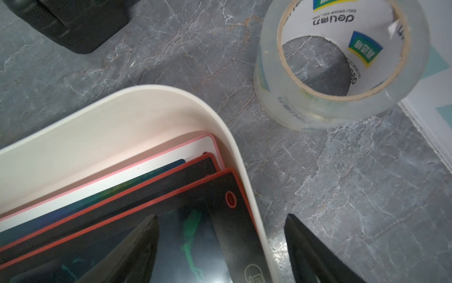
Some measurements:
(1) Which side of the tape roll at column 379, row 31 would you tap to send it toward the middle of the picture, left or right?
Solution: right
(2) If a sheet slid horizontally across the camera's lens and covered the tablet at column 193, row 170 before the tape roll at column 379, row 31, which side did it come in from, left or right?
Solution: left
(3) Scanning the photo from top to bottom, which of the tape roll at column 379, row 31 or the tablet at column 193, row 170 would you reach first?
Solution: the tape roll
